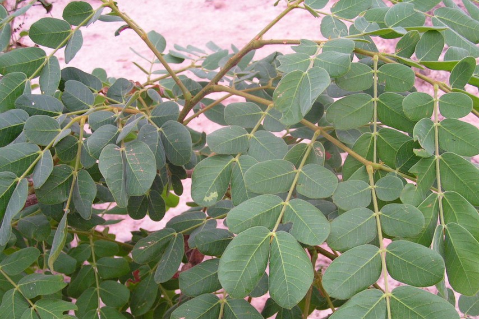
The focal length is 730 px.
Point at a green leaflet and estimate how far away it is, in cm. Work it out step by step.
Location: (288, 271)
Endpoints: (285, 232), (291, 308)
Size in pixels = √((291 - 285)² + (308 - 232)²) = 76 px
Physical size ≈ 4.3 cm
Depth = focal length × physical size / size in pixels = 730 × 4.3 / 76 = 41.3 cm
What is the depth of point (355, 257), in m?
0.423
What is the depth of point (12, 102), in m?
0.539
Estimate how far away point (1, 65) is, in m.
0.539
